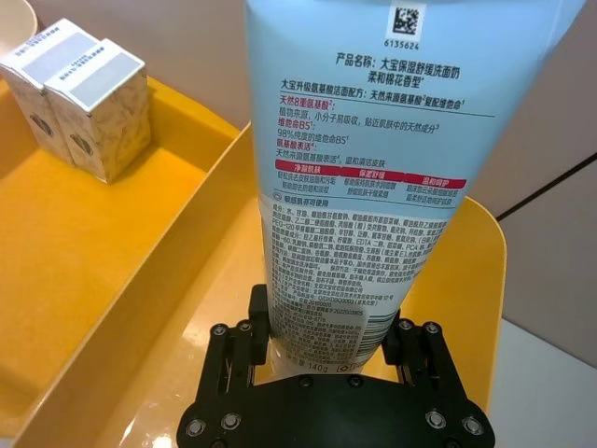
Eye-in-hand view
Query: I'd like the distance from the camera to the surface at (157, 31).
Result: 27.0 centimetres
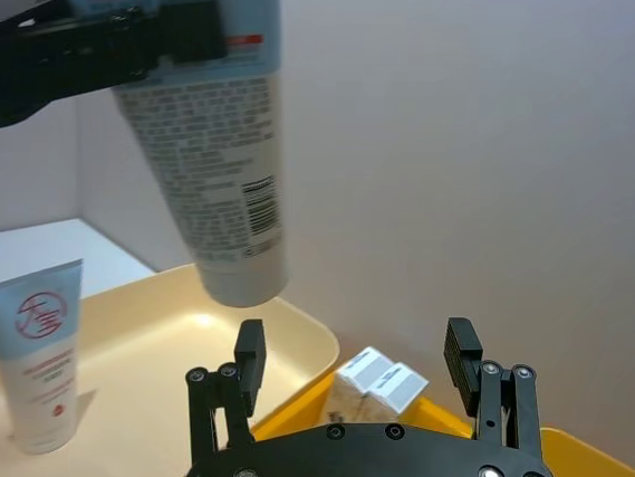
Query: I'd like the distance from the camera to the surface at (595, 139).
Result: 31.4 centimetres
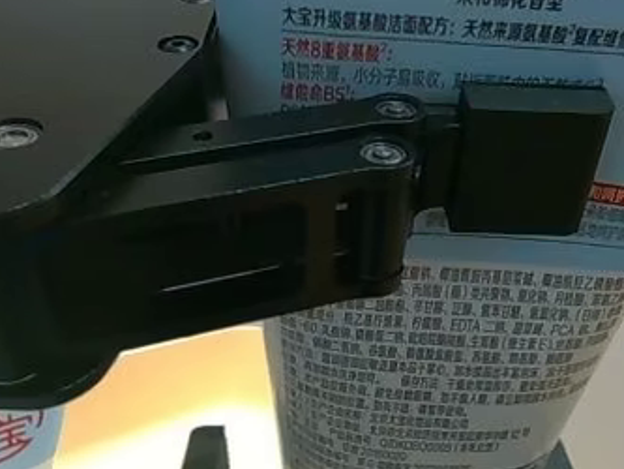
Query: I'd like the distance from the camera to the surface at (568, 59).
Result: 8.2 centimetres
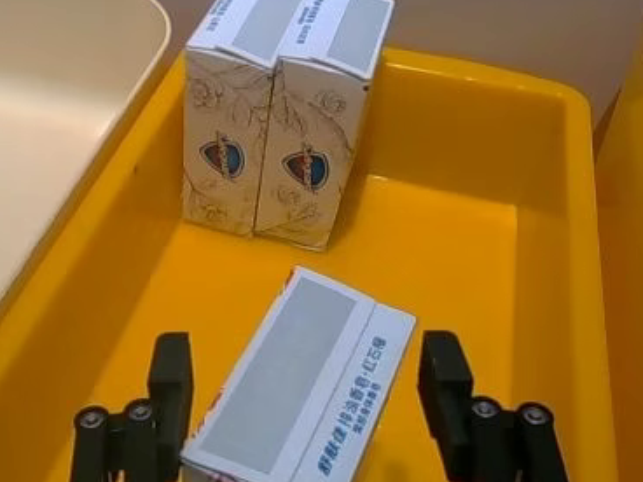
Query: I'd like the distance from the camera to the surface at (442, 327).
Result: 30.2 centimetres
